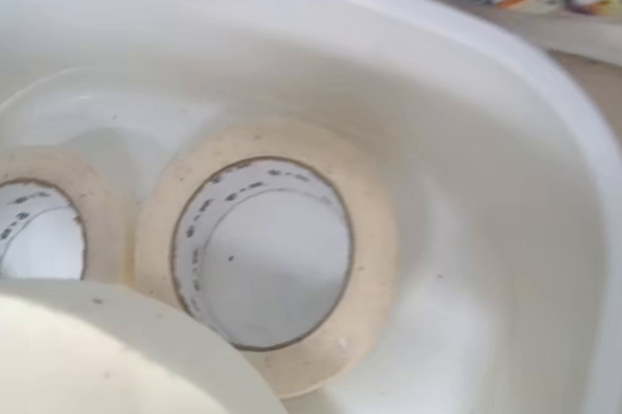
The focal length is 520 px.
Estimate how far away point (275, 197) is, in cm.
26.9
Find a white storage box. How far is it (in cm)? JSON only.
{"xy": [99, 41], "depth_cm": 29.4}
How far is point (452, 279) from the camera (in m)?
0.241
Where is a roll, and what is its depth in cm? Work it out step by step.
Location: (299, 308)
Endpoints: (173, 161), (385, 323)
Apparent span = sqrt((385 - 173)^2 + (323 - 161)^2) = 267 px
Physical span: about 11.9 cm
Depth = focal length * physical span / apparent span = 520 * 11.9 / 267 = 23.2 cm
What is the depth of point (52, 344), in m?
0.073
